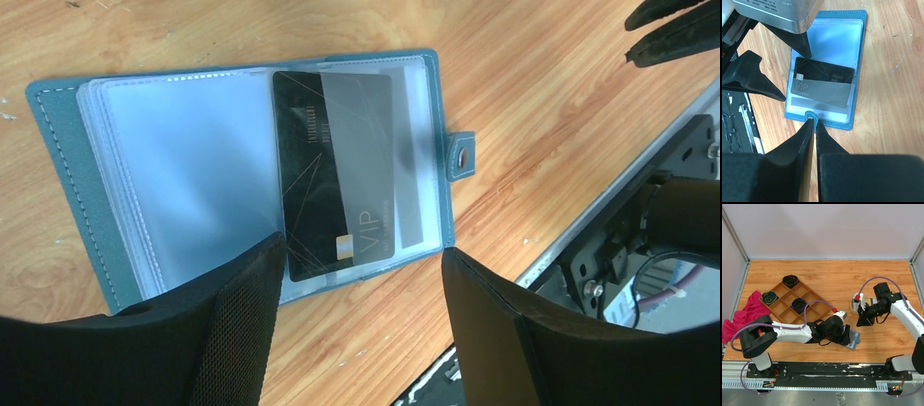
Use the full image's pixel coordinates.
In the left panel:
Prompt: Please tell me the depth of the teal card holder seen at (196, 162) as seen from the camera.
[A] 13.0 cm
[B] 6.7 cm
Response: [A]

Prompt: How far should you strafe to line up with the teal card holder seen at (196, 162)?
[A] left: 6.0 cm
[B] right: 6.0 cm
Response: [A]

